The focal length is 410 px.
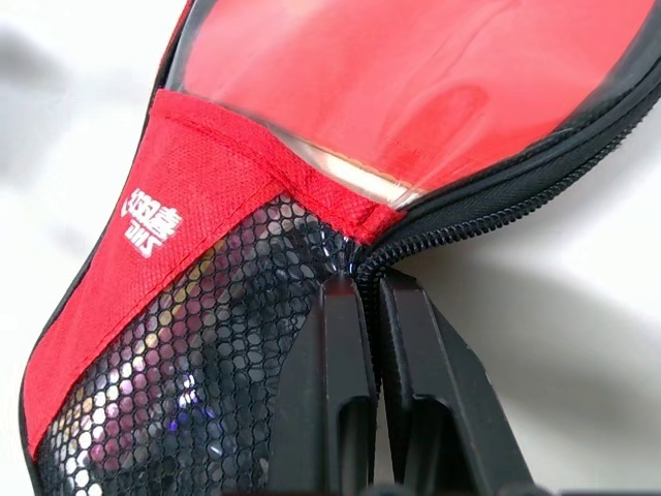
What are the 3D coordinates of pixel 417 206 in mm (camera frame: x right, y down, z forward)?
(21, -9, 89)

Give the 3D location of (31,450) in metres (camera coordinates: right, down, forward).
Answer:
(-0.096, 0.067, 0.132)

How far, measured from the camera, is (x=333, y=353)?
0.067 metres

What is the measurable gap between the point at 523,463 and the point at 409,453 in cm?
1.7

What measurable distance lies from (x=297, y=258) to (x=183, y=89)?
80 mm

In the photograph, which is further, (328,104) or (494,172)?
(328,104)

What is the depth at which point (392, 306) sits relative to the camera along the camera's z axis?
7.7 cm

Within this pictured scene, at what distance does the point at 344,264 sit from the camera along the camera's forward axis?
95mm

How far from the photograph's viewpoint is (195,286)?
113mm

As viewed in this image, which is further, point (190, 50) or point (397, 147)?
point (190, 50)

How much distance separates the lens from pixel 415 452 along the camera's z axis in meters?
0.064

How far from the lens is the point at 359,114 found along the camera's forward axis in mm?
115

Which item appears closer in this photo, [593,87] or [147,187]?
[593,87]

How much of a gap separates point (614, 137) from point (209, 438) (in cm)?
11.7

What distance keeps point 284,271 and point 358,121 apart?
1.85 inches

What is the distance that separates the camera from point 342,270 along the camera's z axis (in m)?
0.095

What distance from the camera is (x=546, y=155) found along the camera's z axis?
80mm
